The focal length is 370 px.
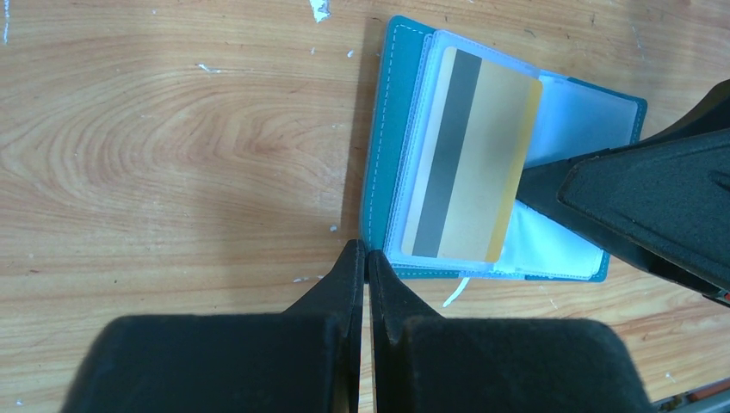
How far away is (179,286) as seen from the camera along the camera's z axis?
0.452ft

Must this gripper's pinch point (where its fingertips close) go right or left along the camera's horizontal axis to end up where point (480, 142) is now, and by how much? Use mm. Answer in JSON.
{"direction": "right", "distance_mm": 47}

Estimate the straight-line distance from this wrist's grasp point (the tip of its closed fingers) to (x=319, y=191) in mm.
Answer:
33

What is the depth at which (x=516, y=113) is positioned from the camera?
0.16 meters

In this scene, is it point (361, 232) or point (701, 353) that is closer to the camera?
point (361, 232)

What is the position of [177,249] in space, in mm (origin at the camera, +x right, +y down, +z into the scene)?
(-71, 14, 135)

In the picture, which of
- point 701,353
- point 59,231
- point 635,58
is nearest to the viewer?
point 59,231

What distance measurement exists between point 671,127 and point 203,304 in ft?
0.74

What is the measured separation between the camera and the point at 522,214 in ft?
0.60

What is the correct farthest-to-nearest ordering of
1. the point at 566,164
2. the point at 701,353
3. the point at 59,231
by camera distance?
the point at 701,353, the point at 566,164, the point at 59,231

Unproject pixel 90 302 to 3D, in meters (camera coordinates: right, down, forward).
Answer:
(-0.098, 0.032, 0.128)

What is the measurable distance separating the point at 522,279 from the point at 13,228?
20.9 centimetres

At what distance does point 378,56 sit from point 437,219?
7.2cm

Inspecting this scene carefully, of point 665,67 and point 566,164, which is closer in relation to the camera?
point 566,164

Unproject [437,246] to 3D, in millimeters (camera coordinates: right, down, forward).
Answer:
(29, 16, 161)

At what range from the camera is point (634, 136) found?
0.20 m

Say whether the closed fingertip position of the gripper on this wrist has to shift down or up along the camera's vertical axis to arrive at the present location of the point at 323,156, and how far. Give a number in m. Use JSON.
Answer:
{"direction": "up", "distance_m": 0.040}

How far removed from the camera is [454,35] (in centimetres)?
14.4

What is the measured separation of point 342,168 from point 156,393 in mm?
127

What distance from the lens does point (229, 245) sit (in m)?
0.14

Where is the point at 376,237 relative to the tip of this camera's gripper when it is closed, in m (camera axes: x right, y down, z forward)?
(0.003, -0.008, 0.001)

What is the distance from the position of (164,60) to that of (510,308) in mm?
193

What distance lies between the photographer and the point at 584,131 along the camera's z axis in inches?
7.31

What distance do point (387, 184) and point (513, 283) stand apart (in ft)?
0.32

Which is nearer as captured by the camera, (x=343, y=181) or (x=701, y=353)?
(x=343, y=181)

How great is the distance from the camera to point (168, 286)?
0.447 feet

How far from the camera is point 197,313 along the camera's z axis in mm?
142
